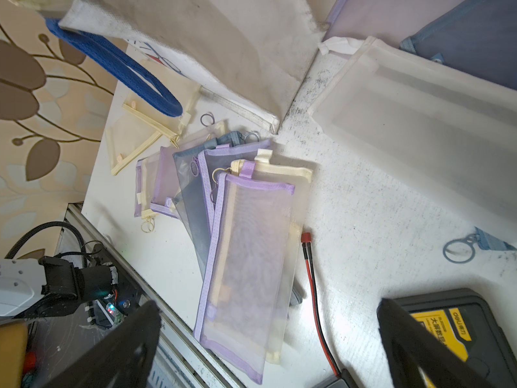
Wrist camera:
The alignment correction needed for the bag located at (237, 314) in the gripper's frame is 1.6 in to the left and 8.0 in down.
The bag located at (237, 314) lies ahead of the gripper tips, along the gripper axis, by 5.7 in.
